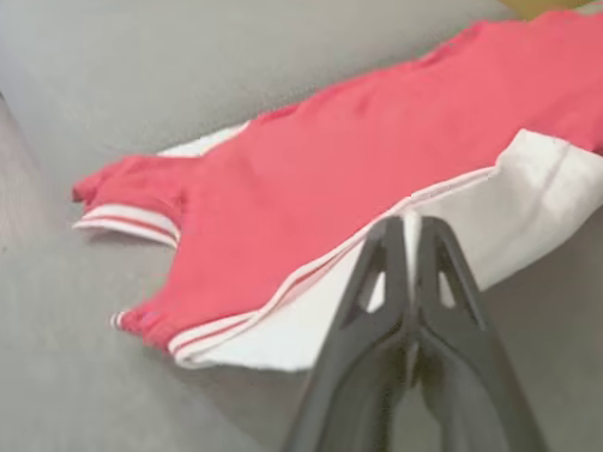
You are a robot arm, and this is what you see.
> In three-dimensional space, how far apart are point column 416, row 102 and point column 114, row 191, in cm?
18.4 centimetres
> How far is it from point column 317, row 58 over to point column 247, row 187, in cm?
34.5 centimetres
> From the camera, how far is point column 315, row 136, in cm?
35.6 centimetres
> At what distance from the camera does point column 416, row 102 appear, in cm?
35.6 centimetres
> Quick one: point column 114, row 191 or point column 14, row 218, which is farther out from the camera?
point column 14, row 218
> In this picture, how far from the camera is point column 247, row 187, in cm?
32.5 centimetres
